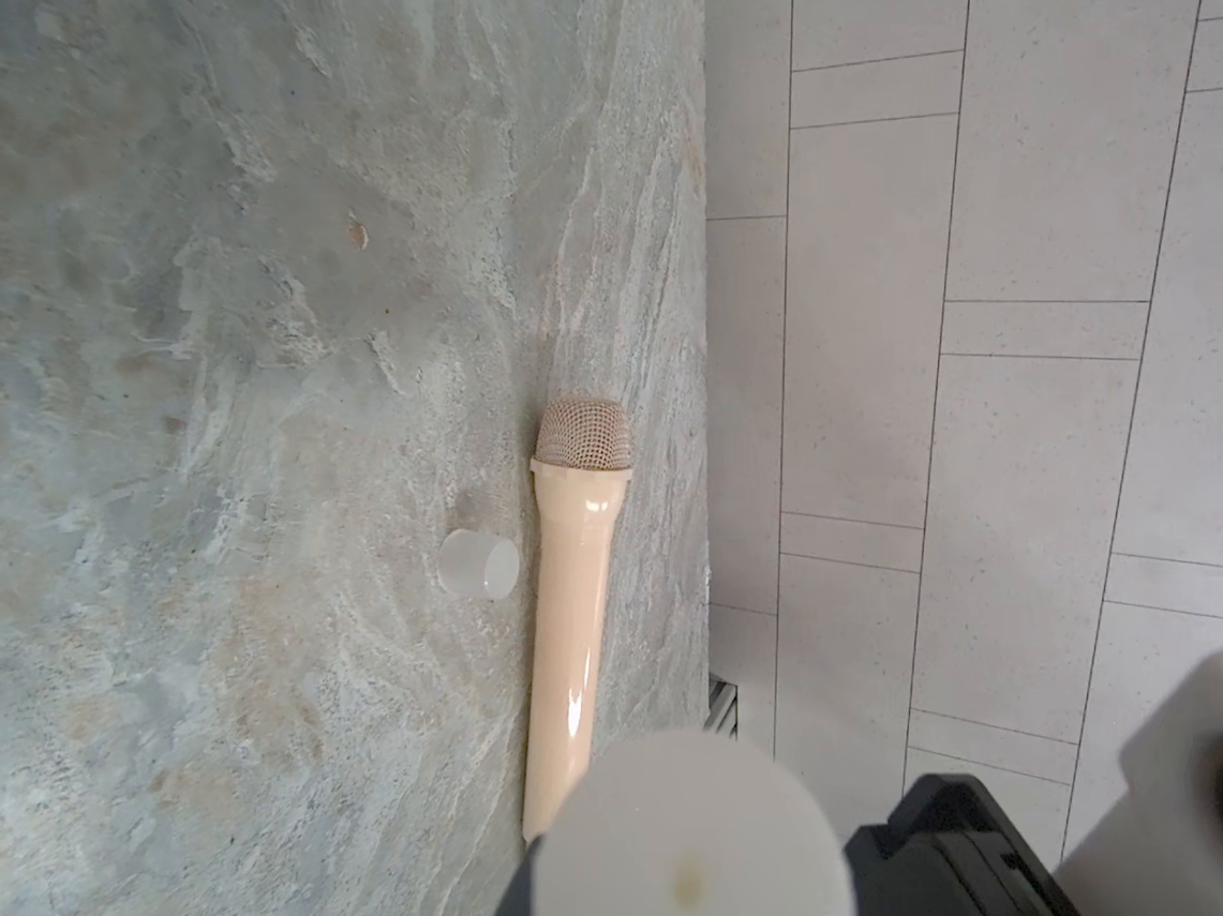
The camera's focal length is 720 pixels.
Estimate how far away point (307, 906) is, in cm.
25.4
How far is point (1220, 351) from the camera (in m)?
0.484
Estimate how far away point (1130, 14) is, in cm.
45.6
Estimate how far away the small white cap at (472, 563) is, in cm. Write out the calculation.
Actual size ≈ 3.5 cm
Edges: (437, 559), (520, 570)
Size in the image = √((520 - 437)² + (570 - 559)²) = 84 px
Depth = focal length · actual size / size in the image = 720 · 3.5 / 84 = 30.0 cm
